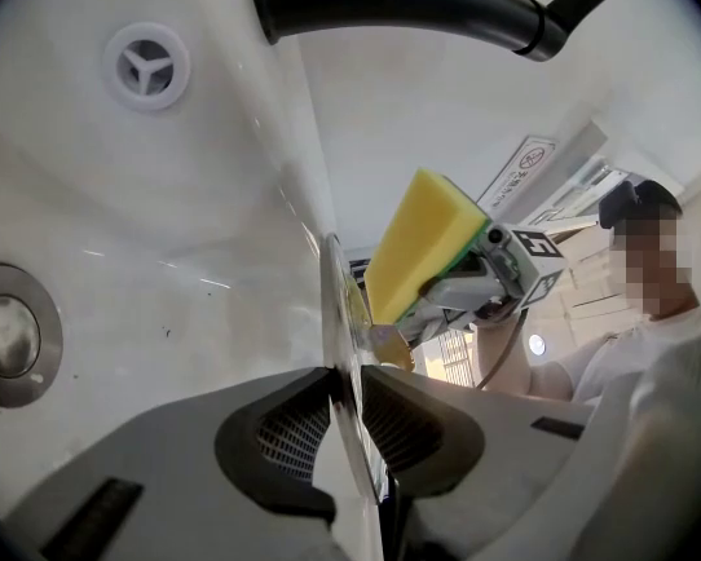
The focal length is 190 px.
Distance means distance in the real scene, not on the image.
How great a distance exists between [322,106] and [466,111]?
0.19 meters

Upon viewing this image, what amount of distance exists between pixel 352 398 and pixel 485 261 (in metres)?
0.20

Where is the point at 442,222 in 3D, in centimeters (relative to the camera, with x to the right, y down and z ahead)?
(6.0, -3.7, 11.6)

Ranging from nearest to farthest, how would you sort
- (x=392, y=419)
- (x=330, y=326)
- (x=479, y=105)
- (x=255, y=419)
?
(x=255, y=419), (x=392, y=419), (x=330, y=326), (x=479, y=105)

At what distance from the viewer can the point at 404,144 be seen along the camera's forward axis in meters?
0.23

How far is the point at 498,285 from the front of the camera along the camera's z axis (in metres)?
0.18

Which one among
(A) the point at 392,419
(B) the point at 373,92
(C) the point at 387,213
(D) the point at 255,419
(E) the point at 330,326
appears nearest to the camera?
(D) the point at 255,419

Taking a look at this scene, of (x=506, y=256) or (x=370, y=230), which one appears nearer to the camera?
(x=506, y=256)

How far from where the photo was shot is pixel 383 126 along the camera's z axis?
0.642 feet

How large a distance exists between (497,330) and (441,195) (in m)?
0.23

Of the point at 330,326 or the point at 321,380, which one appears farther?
the point at 330,326

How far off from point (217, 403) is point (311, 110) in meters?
0.24

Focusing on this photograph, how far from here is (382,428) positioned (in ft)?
0.28

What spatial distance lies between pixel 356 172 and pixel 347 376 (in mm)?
267

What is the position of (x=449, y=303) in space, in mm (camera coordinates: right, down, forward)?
(93, 22, 173)

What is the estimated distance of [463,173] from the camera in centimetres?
31.3

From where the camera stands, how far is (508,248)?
19.1 centimetres

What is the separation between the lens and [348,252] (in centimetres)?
52.5

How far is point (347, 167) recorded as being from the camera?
24.9 centimetres

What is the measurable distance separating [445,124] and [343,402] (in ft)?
1.07

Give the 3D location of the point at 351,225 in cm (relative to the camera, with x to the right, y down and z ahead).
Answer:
(0.2, -11.7, 40.2)

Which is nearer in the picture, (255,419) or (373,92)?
(255,419)

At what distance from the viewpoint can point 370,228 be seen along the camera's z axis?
0.43m
